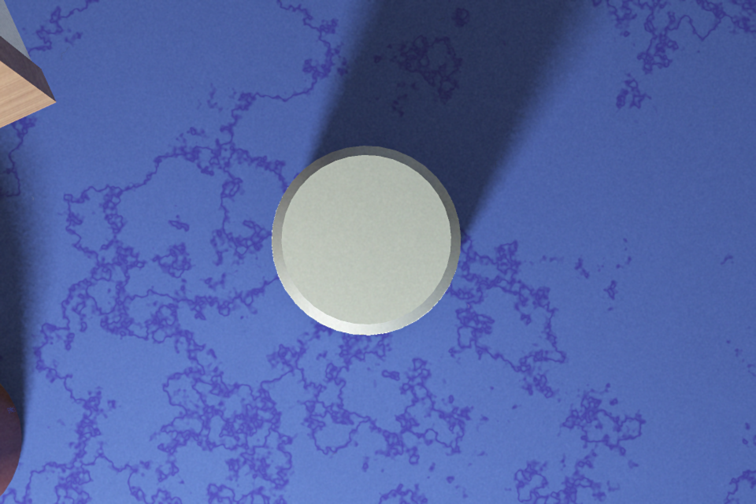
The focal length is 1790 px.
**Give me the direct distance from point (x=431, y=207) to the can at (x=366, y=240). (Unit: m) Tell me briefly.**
Just about 0.029m.

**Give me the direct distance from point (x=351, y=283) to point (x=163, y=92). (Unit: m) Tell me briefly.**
Just about 0.165m.

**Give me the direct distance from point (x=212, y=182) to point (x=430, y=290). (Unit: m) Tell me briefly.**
Just about 0.153m.

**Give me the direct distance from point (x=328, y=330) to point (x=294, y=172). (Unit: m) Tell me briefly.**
Just about 0.073m.

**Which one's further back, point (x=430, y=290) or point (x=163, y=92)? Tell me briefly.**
Point (x=163, y=92).

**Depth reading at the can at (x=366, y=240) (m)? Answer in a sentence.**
I'd say 0.698m.

